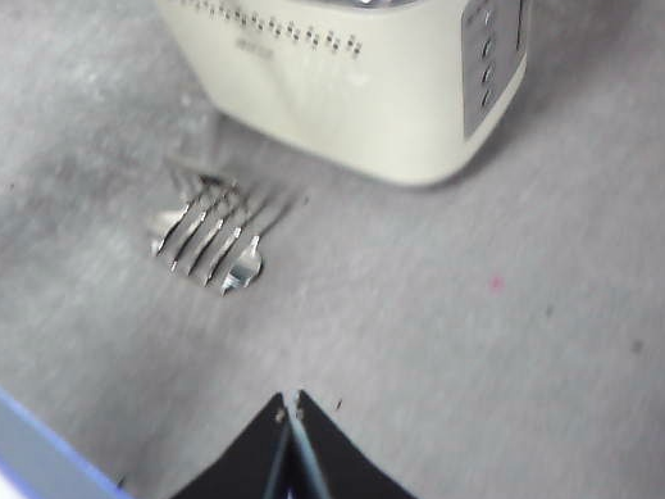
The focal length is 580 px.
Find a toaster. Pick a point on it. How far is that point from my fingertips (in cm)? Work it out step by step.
Where the fingertips would meet: at (295, 434), depth: about 12.3 cm
Toaster: at (390, 85), depth: about 32.9 cm
Ahead = object depth - fingertip depth = 32.9 - 12.3 = 20.6 cm
Right of the fingertips: about 5.5 cm
Down from the fingertips: about -14.9 cm
Straight-line distance = sqrt(ahead^2 + right^2 + down^2) = sqrt(20.6^2 + 5.5^2 + (-14.9)^2) = 26.0 cm
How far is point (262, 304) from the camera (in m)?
0.435
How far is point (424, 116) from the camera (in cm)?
35.1
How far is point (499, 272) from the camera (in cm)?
39.4
